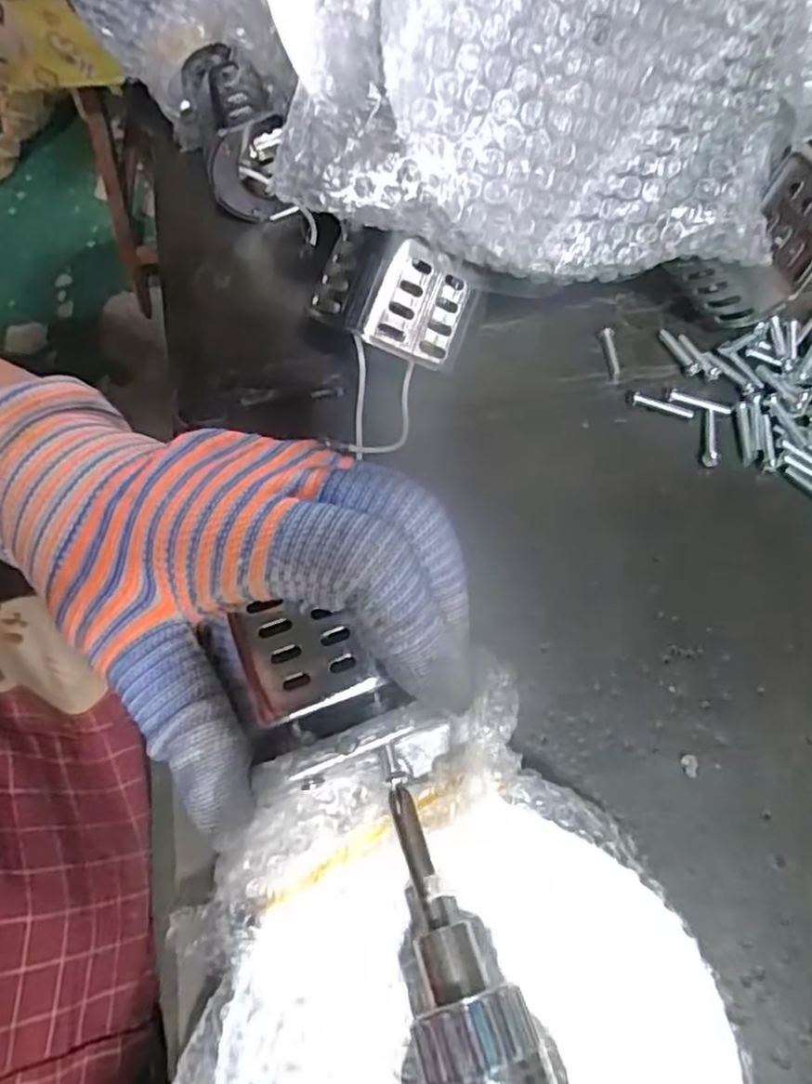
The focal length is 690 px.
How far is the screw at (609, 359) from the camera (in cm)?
26.7
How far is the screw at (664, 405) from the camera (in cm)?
25.4
